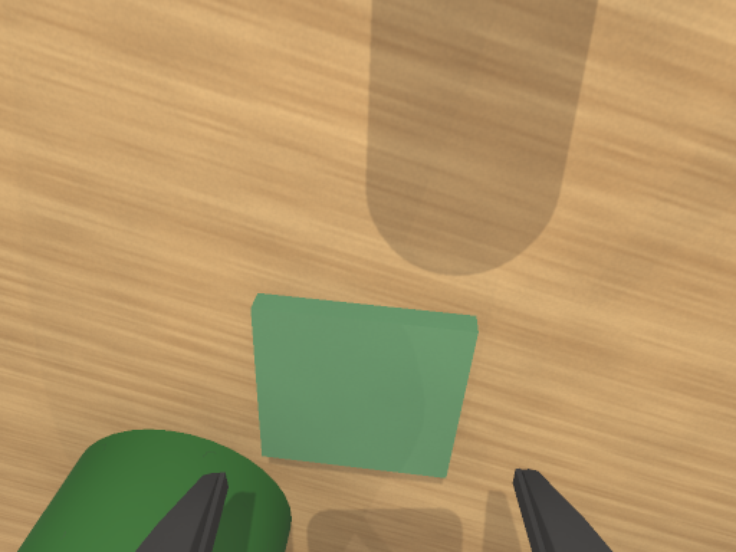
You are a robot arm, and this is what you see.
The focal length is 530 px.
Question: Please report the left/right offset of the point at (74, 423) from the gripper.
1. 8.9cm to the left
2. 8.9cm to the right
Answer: 1

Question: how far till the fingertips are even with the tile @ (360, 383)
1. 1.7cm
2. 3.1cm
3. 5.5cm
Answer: 1

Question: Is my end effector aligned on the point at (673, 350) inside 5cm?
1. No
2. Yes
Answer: 1

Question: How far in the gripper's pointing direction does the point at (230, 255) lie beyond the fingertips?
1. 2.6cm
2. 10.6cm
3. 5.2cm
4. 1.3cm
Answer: 1

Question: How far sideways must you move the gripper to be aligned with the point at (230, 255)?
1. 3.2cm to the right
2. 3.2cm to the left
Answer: 2

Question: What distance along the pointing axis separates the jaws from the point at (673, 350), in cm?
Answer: 1.6cm

